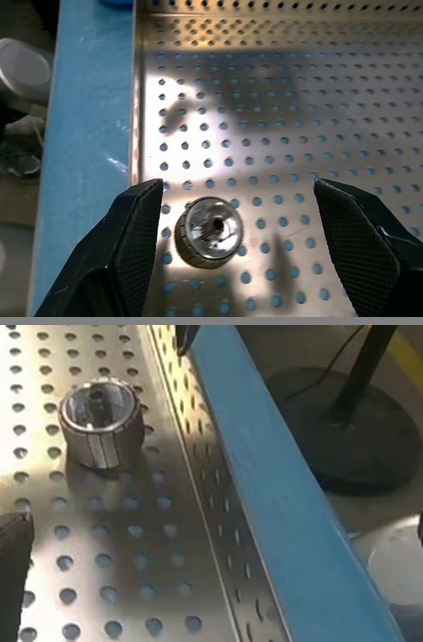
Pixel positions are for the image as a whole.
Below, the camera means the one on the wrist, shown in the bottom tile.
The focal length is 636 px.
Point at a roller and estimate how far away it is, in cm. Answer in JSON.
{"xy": [102, 428], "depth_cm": 25.6}
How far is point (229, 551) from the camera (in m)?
0.234
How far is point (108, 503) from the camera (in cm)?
25.7
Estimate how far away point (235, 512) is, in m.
0.228
